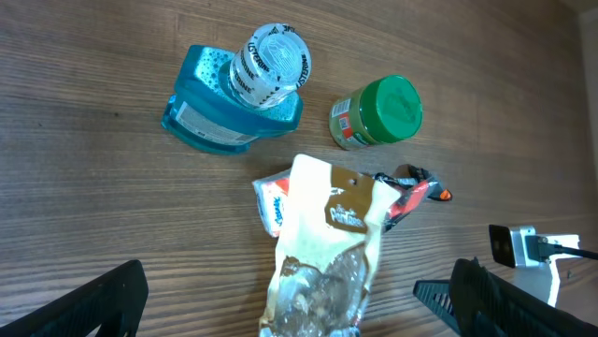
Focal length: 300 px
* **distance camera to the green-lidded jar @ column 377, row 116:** 11 in
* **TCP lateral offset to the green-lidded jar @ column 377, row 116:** Right: 3 in
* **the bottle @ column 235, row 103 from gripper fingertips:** 4 in
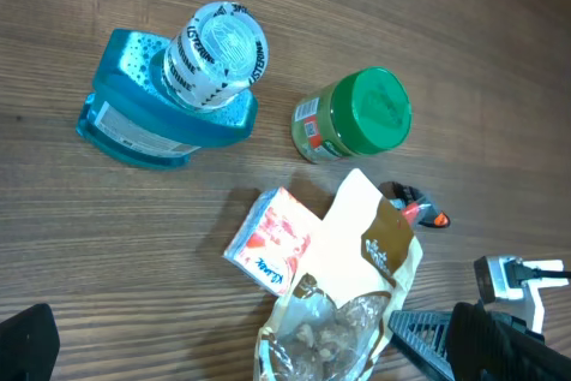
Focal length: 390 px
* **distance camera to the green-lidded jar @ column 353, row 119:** 11 in
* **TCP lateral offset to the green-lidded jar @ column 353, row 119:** Right: 3 in
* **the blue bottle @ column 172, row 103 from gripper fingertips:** 4 in
